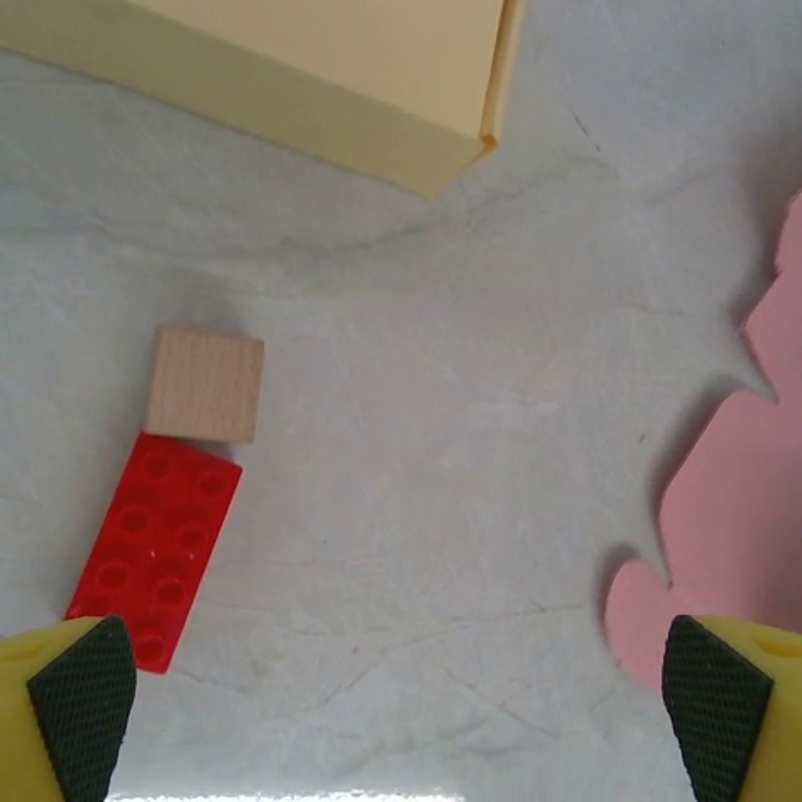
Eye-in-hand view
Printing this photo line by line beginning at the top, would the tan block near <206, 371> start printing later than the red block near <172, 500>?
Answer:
No.
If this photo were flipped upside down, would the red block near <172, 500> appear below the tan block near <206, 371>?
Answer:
No.
